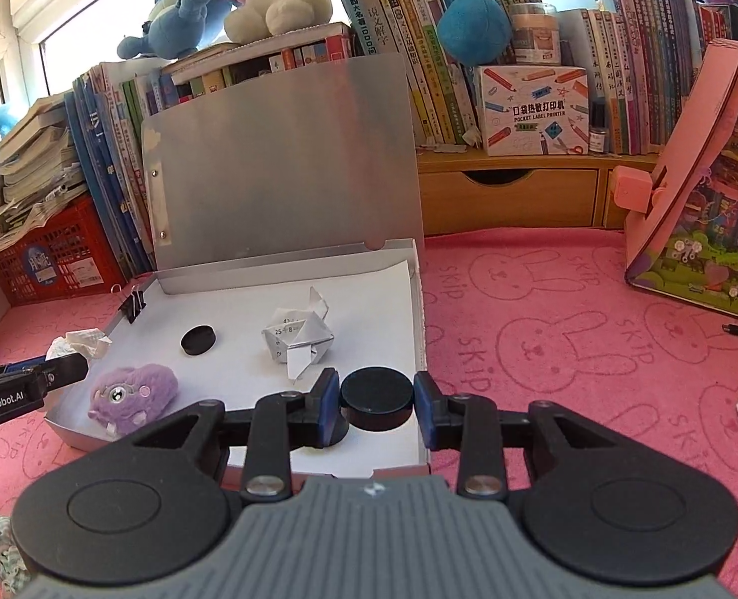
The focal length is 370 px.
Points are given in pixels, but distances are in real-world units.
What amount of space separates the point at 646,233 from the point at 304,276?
0.327 meters

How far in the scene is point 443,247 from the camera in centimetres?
38.7

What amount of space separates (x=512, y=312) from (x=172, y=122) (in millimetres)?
405

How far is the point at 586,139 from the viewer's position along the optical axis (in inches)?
12.58

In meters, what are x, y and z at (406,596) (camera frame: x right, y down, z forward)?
(0.004, 0.037, 0.035)

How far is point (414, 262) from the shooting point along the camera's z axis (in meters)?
0.327

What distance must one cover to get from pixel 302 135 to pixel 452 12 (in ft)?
0.651

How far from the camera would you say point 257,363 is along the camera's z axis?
282mm

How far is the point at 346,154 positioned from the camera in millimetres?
339

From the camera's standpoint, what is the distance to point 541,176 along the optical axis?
344mm

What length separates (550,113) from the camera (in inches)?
12.27

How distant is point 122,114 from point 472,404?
473 mm

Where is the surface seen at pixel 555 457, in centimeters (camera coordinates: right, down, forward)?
(3.6, 3.1, 6.2)

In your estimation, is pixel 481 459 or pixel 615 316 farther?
pixel 615 316

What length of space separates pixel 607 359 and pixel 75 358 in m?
0.357

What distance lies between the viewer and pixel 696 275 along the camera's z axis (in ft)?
0.778

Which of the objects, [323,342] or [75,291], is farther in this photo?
[75,291]

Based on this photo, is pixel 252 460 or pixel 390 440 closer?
pixel 252 460

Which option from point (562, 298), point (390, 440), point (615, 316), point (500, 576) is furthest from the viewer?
point (562, 298)

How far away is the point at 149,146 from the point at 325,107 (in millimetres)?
219

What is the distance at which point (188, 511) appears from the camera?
47 mm

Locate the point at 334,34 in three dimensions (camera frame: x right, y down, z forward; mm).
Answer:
(-35, -260, 299)

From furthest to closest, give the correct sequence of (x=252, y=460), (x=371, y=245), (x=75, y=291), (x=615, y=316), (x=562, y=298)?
(x=75, y=291), (x=371, y=245), (x=562, y=298), (x=615, y=316), (x=252, y=460)
